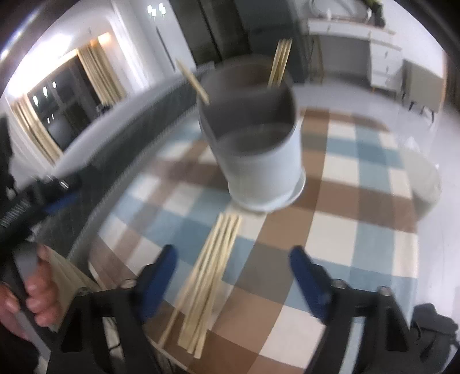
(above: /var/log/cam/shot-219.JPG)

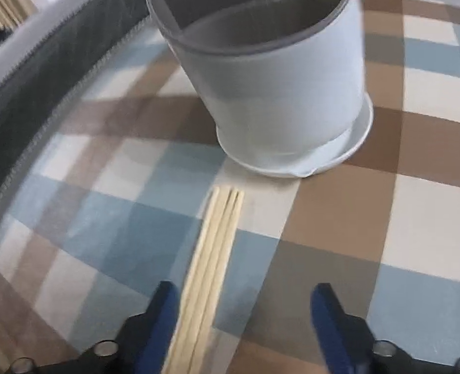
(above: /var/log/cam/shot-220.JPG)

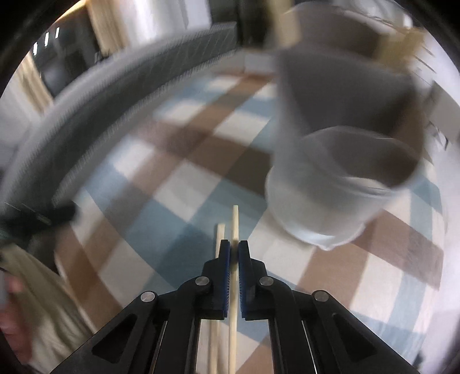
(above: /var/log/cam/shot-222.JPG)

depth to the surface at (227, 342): 12.5cm
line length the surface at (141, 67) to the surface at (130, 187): 53.7cm
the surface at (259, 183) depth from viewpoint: 20.1cm
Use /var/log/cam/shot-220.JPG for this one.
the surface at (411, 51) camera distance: 23.9cm
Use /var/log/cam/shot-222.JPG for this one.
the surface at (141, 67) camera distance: 43.5cm
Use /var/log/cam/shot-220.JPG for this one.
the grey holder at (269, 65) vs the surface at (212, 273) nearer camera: the grey holder at (269, 65)
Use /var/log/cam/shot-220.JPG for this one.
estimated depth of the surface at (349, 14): 11.4cm
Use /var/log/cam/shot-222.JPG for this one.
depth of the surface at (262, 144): 23.0cm
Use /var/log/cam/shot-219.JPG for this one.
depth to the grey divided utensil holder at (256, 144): 17.9cm
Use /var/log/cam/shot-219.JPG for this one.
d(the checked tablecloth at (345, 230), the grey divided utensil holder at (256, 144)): 15.3cm
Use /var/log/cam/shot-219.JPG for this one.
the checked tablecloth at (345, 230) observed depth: 19.0cm
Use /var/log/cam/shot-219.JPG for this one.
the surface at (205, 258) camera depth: 22.0cm
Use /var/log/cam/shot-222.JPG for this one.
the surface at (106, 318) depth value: 13.3cm
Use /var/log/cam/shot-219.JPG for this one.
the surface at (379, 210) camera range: 18.7cm
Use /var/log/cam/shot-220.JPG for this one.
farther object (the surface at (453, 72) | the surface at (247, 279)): the surface at (453, 72)
